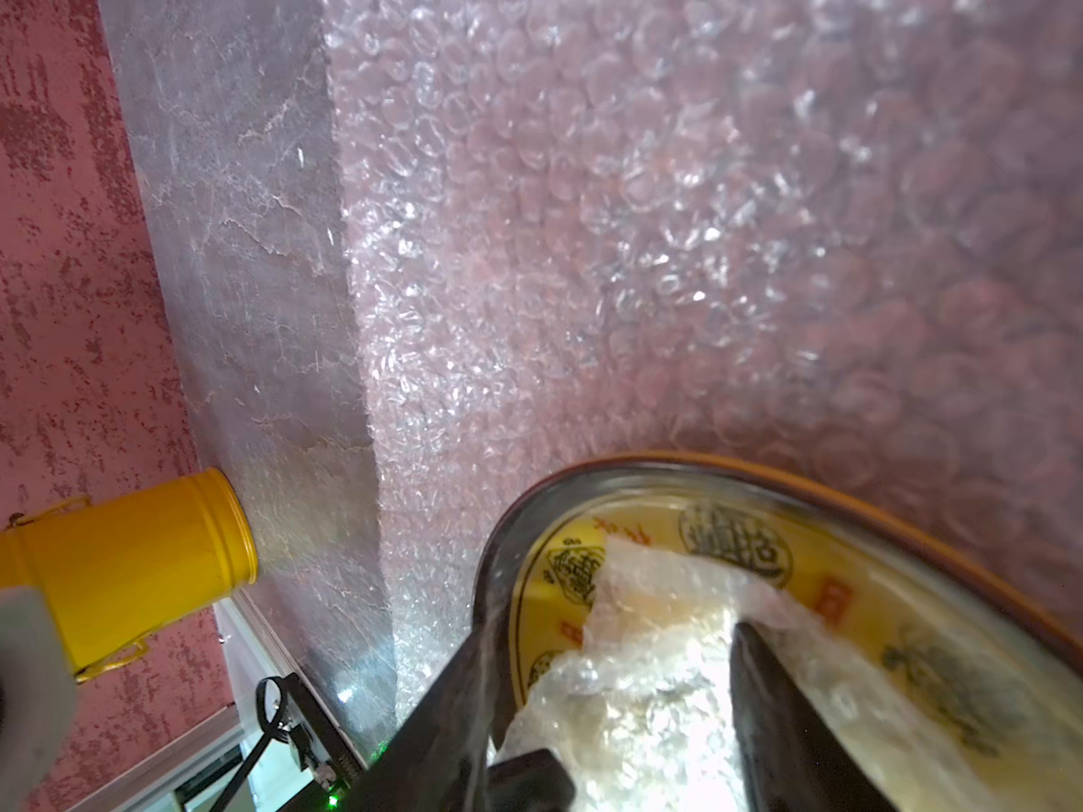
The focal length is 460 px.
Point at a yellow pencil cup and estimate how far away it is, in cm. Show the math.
Pixel: (127, 562)
Edge pixels: (92, 506), (146, 637)
Apparent size = √((146 − 92)² + (637 − 506)²) = 142 px
Actual size ≈ 8.8 cm
Depth = focal length × actual size ÷ apparent size = 460 × 8.8 ÷ 142 = 28.5 cm
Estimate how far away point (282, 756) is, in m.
0.388
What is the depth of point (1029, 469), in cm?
6.7
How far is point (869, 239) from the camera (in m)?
0.072
